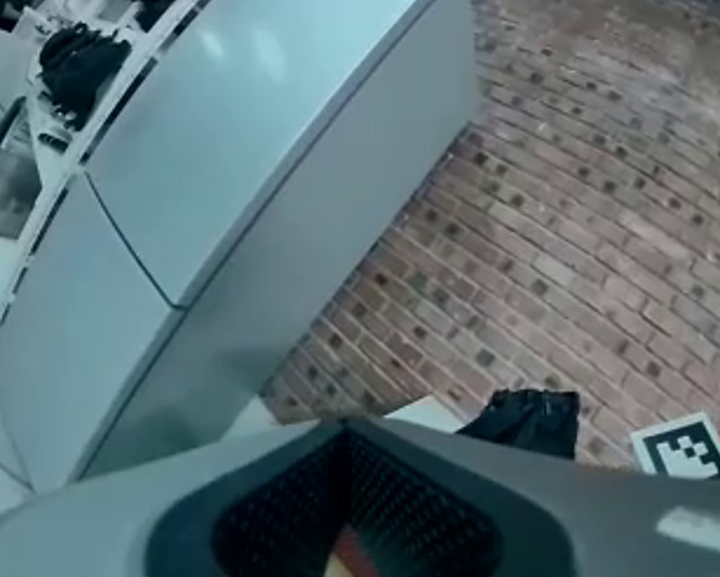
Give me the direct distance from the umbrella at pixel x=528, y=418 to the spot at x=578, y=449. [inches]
28.7 in
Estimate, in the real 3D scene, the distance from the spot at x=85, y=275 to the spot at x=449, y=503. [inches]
30.7 in
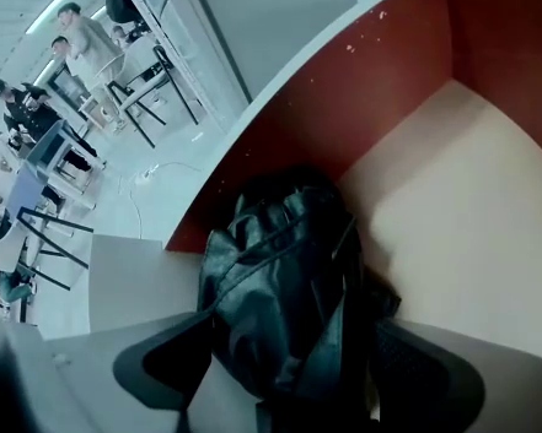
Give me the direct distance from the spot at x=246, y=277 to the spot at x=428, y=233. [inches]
5.1 in
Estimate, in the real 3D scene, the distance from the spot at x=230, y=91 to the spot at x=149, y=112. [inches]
64.5 in
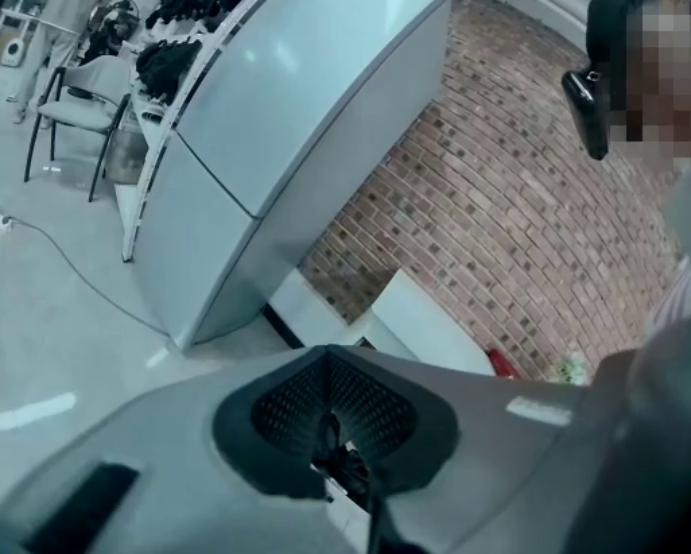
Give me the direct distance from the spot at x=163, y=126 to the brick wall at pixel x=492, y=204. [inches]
52.9 in
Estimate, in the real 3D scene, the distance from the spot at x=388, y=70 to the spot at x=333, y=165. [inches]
11.4 in
